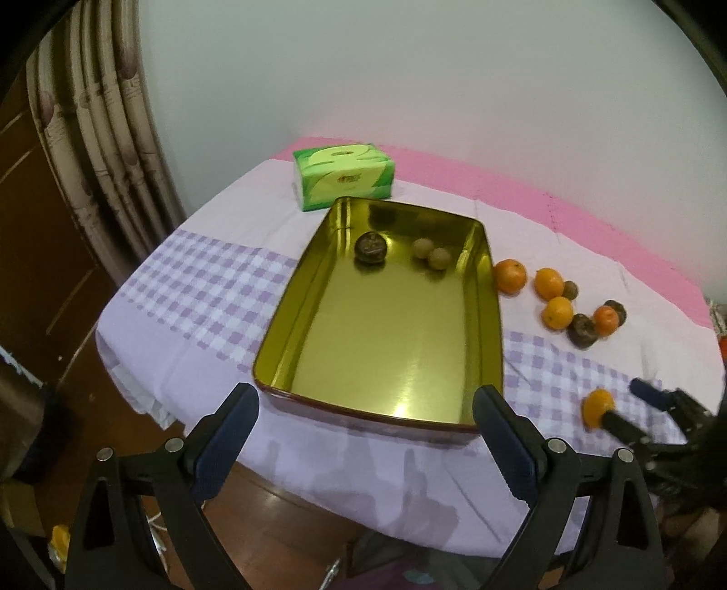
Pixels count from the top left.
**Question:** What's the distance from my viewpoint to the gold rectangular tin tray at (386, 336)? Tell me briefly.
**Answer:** 0.253 metres from the camera.

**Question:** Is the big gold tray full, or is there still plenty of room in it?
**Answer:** There is still plenty of room, as it holds only a few small round items near its far end.

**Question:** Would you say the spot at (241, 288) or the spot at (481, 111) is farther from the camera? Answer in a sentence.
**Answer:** My answer is the spot at (481, 111).

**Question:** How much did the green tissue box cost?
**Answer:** The photo can't show what the green box cost.

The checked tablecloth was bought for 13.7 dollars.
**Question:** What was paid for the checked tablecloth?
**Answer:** The checked tablecloth was bought for 13.7 dollars.

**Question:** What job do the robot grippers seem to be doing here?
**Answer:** They seem to be sorting or moving the round, fruit-like items between the table and the gold tray.

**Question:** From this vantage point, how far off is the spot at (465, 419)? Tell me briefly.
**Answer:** Roughly 0.206 metres.

